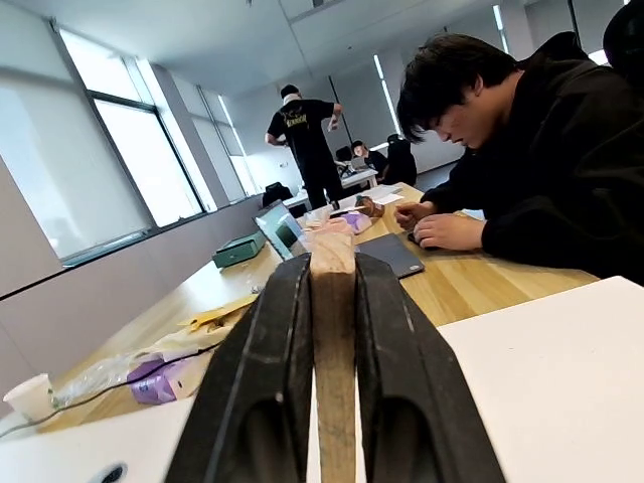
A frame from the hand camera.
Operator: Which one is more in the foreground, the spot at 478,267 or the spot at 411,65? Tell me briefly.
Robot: I'd say the spot at 478,267.
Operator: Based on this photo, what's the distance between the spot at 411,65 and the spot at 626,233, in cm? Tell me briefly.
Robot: Somewhere around 54.5 cm.
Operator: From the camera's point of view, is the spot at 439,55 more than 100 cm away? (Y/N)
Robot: N.
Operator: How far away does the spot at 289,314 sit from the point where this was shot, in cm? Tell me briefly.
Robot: Roughly 6.7 cm.
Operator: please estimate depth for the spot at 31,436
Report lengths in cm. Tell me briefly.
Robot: 54.3 cm or so.
